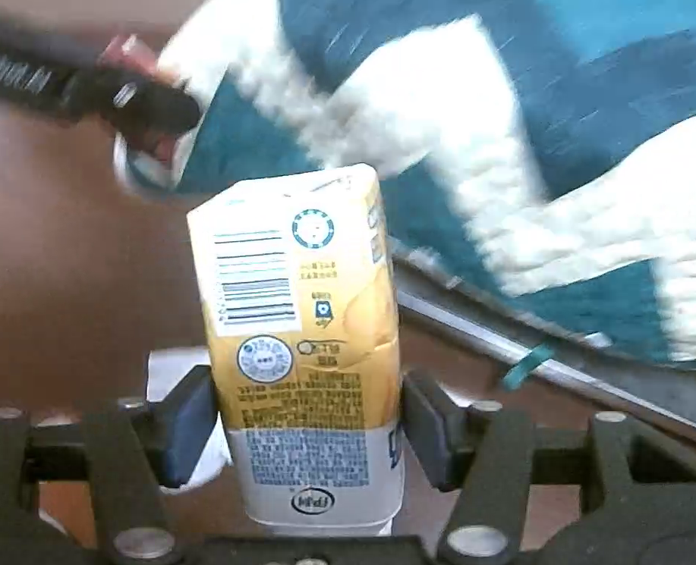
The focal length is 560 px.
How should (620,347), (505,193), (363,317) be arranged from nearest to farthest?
1. (363,317)
2. (505,193)
3. (620,347)

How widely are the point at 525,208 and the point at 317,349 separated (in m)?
0.23

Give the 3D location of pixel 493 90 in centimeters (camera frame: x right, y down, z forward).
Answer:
(7.7, -9.8, 27.5)

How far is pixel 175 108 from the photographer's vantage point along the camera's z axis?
220mm

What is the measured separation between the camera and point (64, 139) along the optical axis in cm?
77.8

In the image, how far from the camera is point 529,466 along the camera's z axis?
0.08 metres

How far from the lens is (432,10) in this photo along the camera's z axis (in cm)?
29.7

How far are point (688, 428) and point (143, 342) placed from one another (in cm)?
60.1

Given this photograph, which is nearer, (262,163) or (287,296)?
(287,296)

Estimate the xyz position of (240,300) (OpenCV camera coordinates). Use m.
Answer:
(-0.023, 0.004, 0.120)

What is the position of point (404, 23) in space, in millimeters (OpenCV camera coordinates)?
(33, -144, 292)

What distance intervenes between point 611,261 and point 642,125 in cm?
8.8

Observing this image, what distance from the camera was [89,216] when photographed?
2.321 ft

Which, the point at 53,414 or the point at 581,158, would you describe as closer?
the point at 581,158

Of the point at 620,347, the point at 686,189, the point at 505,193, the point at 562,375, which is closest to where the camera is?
the point at 686,189

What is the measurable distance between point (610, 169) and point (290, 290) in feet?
0.73

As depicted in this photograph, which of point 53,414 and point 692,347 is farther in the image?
point 53,414

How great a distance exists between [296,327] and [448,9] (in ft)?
0.83

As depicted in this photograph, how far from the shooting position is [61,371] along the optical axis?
0.61 metres

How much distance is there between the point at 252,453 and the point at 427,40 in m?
0.24

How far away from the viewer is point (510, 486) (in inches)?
2.84

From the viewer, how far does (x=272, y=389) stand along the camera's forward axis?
0.404 feet

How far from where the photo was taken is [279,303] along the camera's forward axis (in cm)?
12.0
